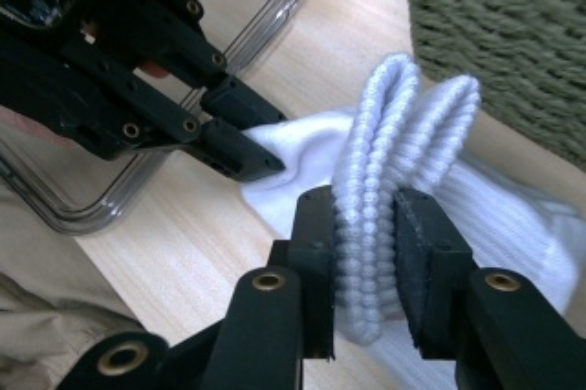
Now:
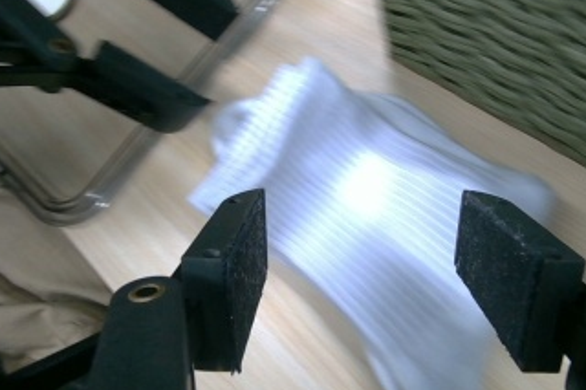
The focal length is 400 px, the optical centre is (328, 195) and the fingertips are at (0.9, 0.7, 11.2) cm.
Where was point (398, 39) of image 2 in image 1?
[427, 53]
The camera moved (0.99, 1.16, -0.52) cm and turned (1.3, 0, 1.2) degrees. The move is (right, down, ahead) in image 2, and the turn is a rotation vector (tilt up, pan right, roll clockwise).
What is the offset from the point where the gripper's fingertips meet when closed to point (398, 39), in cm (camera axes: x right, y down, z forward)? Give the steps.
Same point in image 1: (427, 53)
Lens distortion: small
Without the rotation = (427, 53) rotated by (-1.3, 0, -1.2) degrees = (423, 61)
Disparity in x = 423 - 398 = 25 px
Pixels from centre = 423 - 328 = 95 px
Depth = (focal length * move right - pixels from centre * move ahead) / disparity = (400 * 0.99 - 95 * (-0.52)) / 25 = (396 - (-49.4)) / 25 = 445.4 / 25 = 17.8 cm
Right of the camera = (x - centre x) * depth / focal length = (398 - 328) * 17.8 / 400 = 3.1 cm
Down from the camera = (y - centre y) * depth / focal length = (39 - 195) * 17.8 / 400 = -6.9 cm
From the fingertips = (right, down, depth) - fingertips = (3.1, -6.9, 17.8) - (0.9, 0.7, 11.2) = (2.2, -7.6, 6.6) cm
Is that point where the fingertips would close? no
